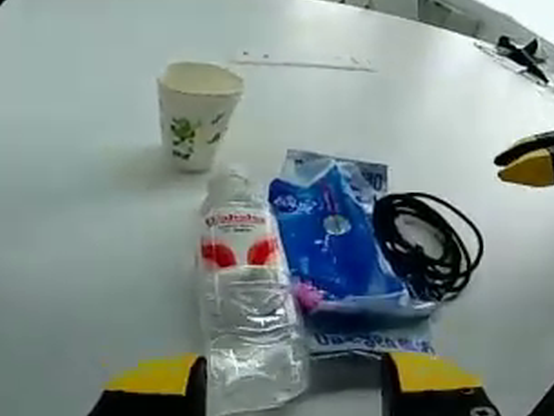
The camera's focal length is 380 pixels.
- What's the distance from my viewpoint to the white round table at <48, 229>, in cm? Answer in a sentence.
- From the lens, the white round table at <48, 229> is about 24.1 cm away.
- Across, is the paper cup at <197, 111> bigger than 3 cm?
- yes
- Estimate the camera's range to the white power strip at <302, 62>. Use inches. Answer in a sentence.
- The camera is separated from the white power strip at <302, 62> by 24.8 in.
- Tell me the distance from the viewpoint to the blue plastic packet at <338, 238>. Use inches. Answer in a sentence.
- Seen from the camera, the blue plastic packet at <338, 238> lies at a depth of 11.0 in.
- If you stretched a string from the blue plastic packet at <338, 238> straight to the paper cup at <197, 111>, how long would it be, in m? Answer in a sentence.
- From the blue plastic packet at <338, 238> to the paper cup at <197, 111> it is 0.147 m.
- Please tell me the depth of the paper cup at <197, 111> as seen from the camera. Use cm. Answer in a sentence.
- The camera sees the paper cup at <197, 111> at a depth of 29.2 cm.
